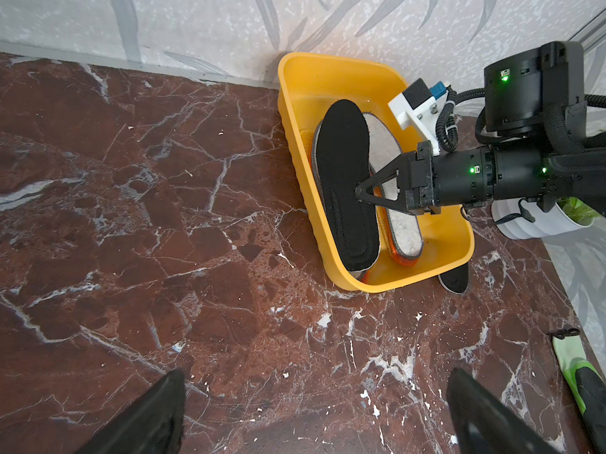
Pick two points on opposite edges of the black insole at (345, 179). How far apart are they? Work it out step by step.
True span ≈ 24.0 cm
Endpoints: (338, 101), (354, 271)
Span in pixels = √((354 − 338)² + (271 − 101)²) = 171 px
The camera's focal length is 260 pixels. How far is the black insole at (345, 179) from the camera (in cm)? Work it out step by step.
Distance = focal length × true span ÷ span in pixels = 260 × 24.0 ÷ 171 = 36.5 cm
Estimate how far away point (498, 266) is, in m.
0.514
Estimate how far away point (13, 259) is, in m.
0.259
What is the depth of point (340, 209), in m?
0.366
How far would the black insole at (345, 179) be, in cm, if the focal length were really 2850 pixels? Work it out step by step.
Distance = focal length × true span ÷ span in pixels = 2850 × 24.0 ÷ 171 = 400.0 cm
